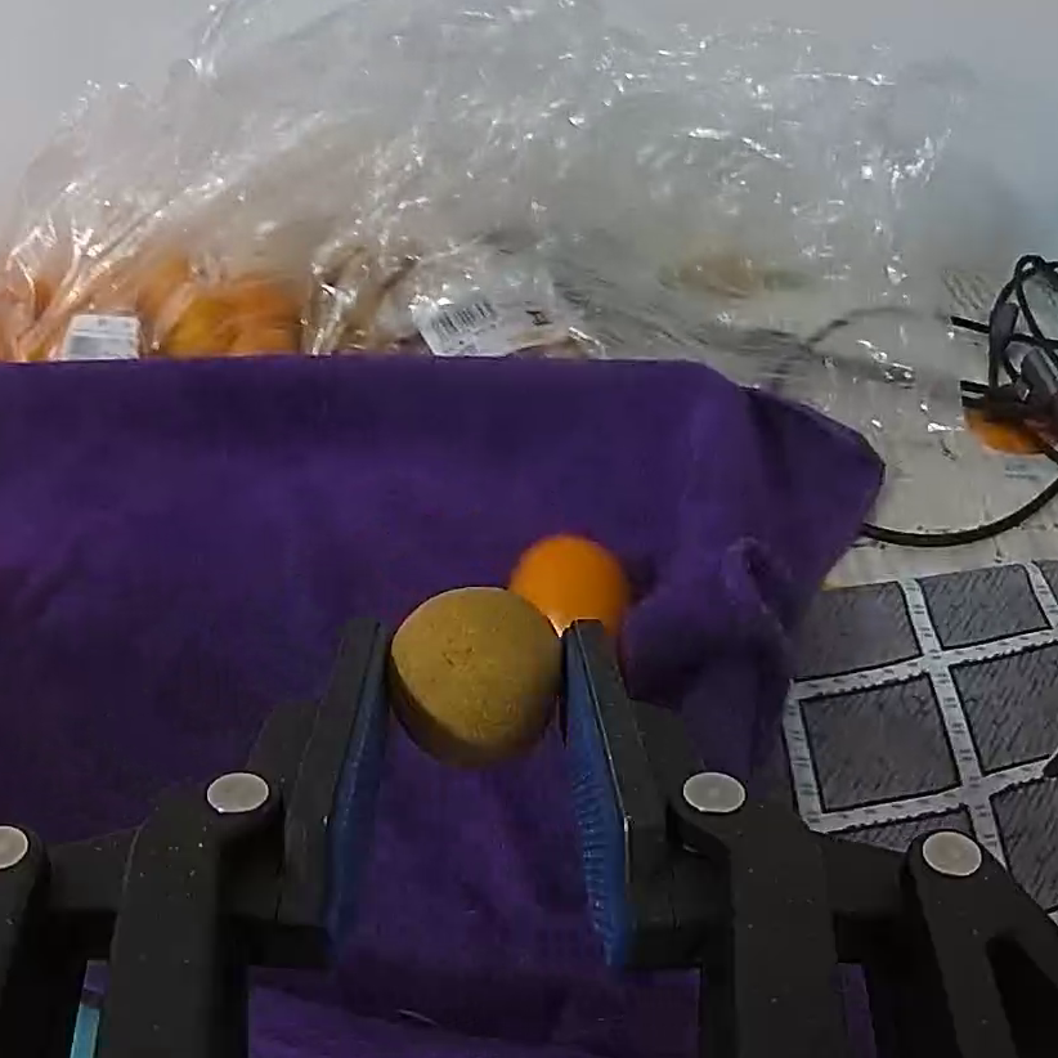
[request] if the fingers only open to 0.009 m, is the dull yellow fruit near <476, 654> narrow enough for them? Reply YES or NO.
[reply] NO.
[request] If the robot picked up the towel near <162, 538>, which horizontal direction would it need to carry it to reach the dull yellow fruit near <476, 654>?
[reply] Right.
[request] Is the towel near <162, 538> farther from the camera than the dull yellow fruit near <476, 654>? Answer farther if so, closer if not.
[reply] Farther.
